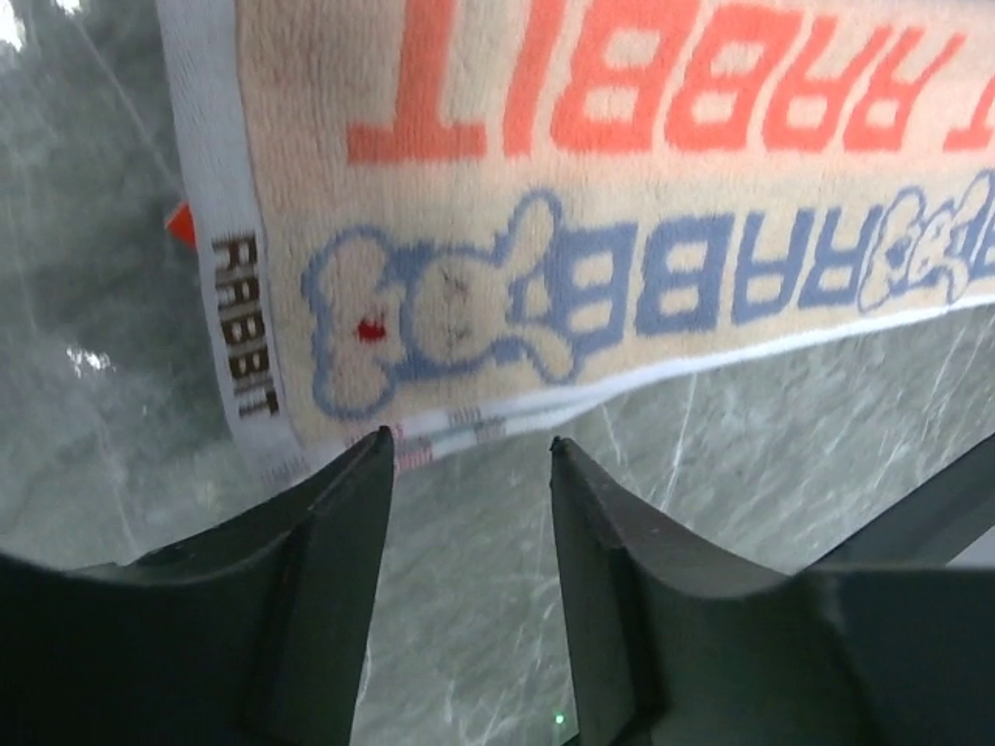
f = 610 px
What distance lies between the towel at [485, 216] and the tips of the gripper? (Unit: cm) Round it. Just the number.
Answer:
6
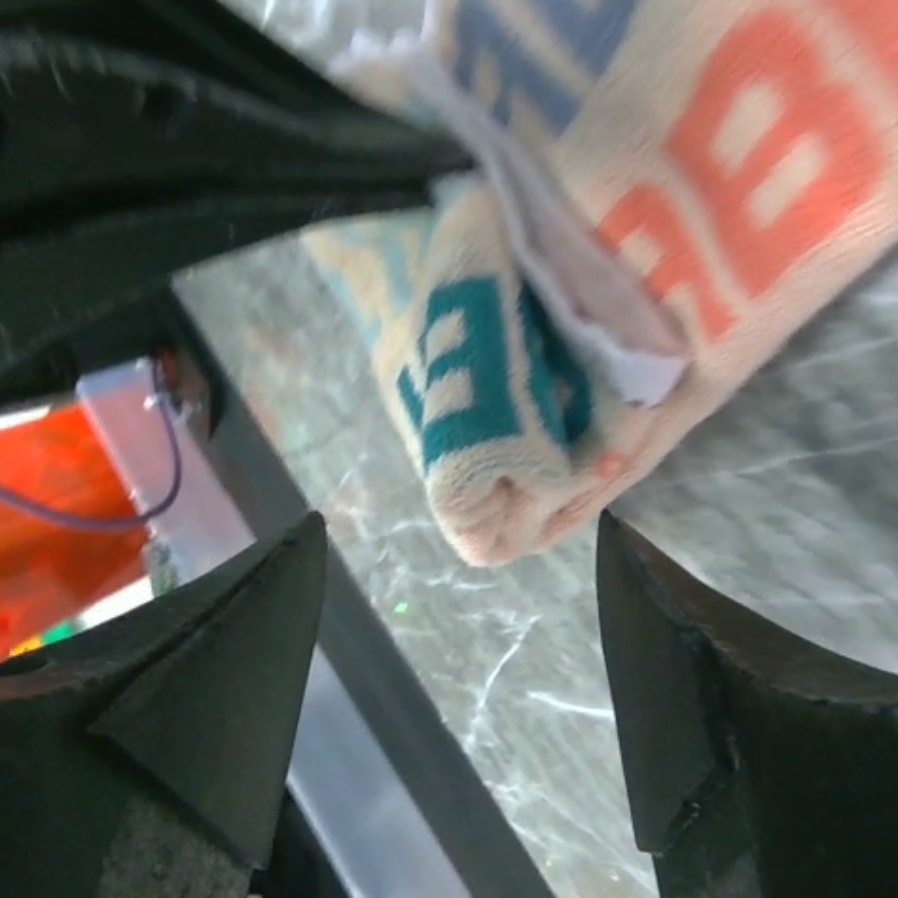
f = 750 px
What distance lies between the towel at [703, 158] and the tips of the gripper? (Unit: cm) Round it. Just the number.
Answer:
9
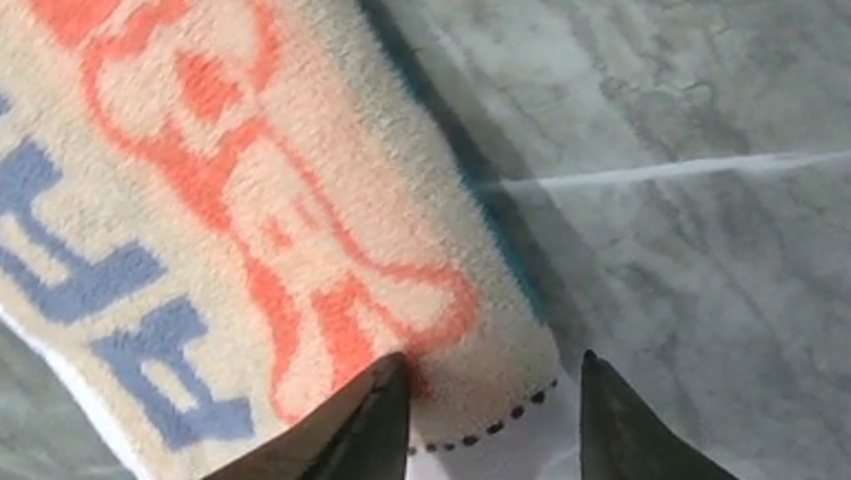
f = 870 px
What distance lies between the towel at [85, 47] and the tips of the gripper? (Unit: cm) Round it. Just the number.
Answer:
9
